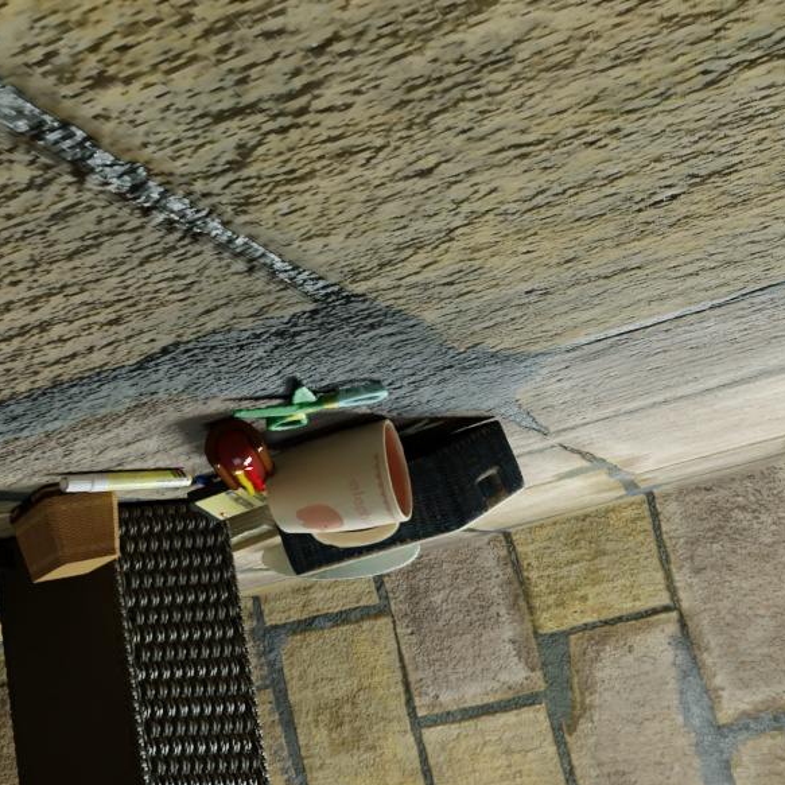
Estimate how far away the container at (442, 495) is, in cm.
112.6
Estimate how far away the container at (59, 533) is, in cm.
99.3
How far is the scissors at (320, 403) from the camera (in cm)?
82.9
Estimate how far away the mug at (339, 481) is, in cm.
100.4
